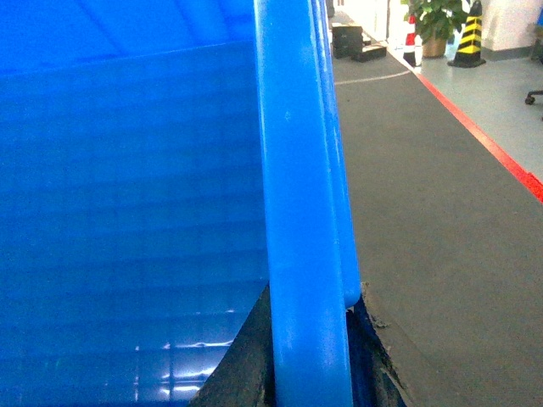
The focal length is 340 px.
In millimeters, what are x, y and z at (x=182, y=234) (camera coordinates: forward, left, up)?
(237, 66, -16)

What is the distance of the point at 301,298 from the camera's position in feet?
0.224

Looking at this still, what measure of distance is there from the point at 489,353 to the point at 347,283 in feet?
1.290

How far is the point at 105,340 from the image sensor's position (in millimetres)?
229

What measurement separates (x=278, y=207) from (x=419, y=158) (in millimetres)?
756

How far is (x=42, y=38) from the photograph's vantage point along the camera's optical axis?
239mm

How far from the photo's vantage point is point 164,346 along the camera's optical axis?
22.5 centimetres

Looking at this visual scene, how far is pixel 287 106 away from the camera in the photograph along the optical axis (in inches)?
3.01

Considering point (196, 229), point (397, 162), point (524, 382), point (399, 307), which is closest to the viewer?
point (196, 229)

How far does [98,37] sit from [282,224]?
0.819 ft

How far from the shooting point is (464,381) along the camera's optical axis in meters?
0.352

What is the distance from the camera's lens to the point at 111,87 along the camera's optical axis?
26.2 centimetres

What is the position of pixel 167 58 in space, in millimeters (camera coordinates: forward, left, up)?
(259, 84, 117)

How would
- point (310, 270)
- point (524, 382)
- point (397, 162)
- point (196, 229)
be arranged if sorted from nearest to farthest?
point (310, 270)
point (196, 229)
point (524, 382)
point (397, 162)

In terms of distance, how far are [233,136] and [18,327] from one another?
20.7 centimetres

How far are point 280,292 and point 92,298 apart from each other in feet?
0.713

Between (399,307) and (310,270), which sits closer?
(310,270)

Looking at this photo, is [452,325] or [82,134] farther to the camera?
[452,325]

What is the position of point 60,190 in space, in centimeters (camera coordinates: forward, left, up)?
(25.5, 16.4, 1.6)

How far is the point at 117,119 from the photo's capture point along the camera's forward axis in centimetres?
25.8

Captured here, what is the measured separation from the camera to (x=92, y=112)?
0.859ft

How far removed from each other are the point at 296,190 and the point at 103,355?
22.2cm

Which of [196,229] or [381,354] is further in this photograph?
[196,229]
